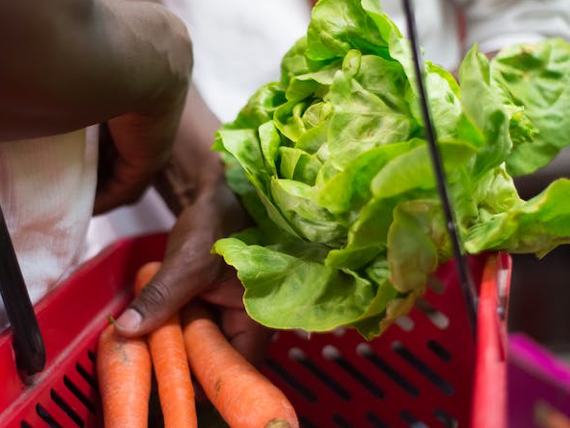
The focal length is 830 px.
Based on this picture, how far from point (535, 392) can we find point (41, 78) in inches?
40.0

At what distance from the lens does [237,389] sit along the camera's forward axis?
0.68m

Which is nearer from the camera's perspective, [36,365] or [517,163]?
[36,365]

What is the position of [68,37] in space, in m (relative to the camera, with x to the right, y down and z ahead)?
(-0.13, -0.10, 0.48)

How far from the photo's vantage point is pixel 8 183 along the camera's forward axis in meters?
0.63

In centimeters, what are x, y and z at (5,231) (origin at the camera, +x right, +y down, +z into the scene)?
(-21, 1, 60)

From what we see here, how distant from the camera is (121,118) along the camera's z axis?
0.68 metres

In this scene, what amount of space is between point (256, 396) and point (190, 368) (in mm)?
110

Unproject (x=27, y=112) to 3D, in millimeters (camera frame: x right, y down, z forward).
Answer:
(-156, -61, 500)

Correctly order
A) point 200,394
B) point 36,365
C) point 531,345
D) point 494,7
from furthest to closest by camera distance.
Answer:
point 531,345
point 494,7
point 200,394
point 36,365

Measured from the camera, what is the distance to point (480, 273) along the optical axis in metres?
0.74

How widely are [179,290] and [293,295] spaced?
0.37ft

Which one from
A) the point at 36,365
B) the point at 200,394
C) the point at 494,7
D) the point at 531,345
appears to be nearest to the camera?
the point at 36,365

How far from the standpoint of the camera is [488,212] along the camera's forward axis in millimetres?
727

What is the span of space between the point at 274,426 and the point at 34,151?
11.2 inches

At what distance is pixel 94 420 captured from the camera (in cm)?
72

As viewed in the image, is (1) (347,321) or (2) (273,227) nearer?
(1) (347,321)

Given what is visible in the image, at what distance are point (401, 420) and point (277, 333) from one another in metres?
0.15

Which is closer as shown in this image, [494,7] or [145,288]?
[145,288]

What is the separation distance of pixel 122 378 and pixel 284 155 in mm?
232

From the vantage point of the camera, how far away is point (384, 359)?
825 mm

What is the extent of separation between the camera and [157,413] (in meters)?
0.74

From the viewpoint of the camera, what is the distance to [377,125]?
0.67 meters
